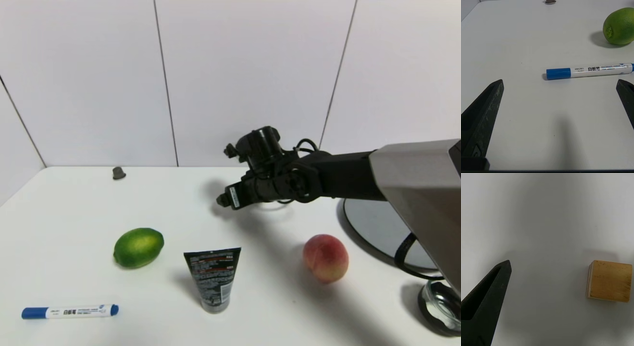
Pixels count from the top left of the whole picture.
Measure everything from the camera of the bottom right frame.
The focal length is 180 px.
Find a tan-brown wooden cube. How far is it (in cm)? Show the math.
Position in the image: (609, 281)
Edge pixels: (607, 300), (612, 261)
Size in pixels = sqrt((612 - 607)^2 + (300 - 261)^2) = 39 px
Actual size ≈ 2.7 cm
Depth = focal length * actual size / size in pixels = 180 * 2.7 / 39 = 12.5 cm
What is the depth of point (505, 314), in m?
0.141
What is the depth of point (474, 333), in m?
0.074
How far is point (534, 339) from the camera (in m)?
0.139
